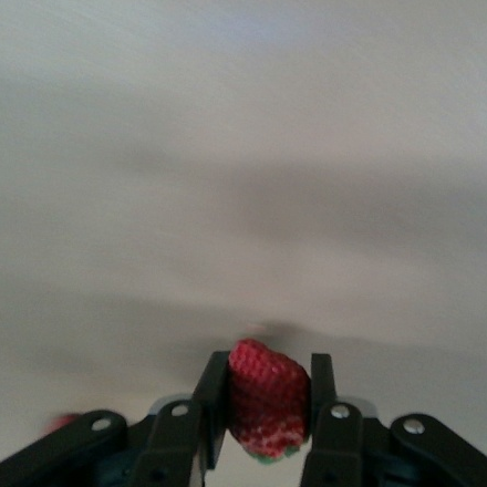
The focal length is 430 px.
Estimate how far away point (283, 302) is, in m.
0.179
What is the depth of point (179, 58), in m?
0.154
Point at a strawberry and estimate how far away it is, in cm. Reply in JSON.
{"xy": [266, 397], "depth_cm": 14.0}
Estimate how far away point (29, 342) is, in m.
0.182
